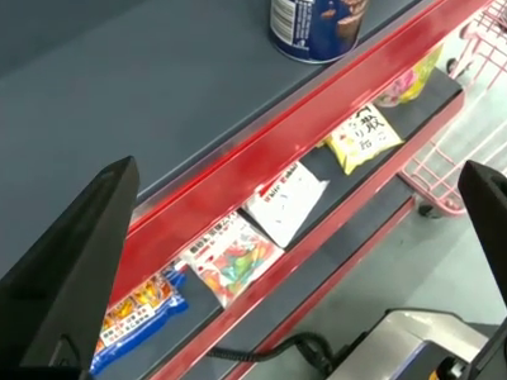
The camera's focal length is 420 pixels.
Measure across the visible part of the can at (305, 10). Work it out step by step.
True size ≈ 6.0 cm
Opposite edges: (270, 10), (365, 10)
Size in the image = 365 - 270 = 95 px
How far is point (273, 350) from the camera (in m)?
0.987
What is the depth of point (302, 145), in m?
0.287
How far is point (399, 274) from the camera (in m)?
1.176
